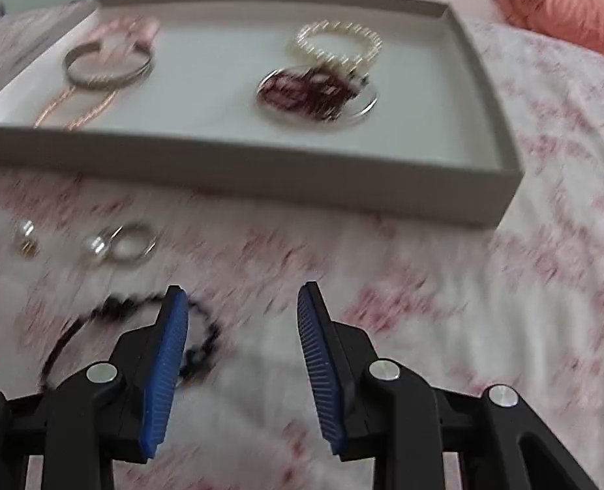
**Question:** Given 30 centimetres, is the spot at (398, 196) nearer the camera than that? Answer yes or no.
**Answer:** yes

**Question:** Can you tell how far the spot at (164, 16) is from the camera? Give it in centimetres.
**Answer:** 30.0 centimetres

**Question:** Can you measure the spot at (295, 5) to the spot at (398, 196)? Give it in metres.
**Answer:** 0.219 metres

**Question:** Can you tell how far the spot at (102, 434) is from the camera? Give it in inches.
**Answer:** 2.5 inches

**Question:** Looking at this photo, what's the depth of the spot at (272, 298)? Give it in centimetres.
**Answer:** 15.4 centimetres

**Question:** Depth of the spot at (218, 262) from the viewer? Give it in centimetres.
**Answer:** 16.3 centimetres

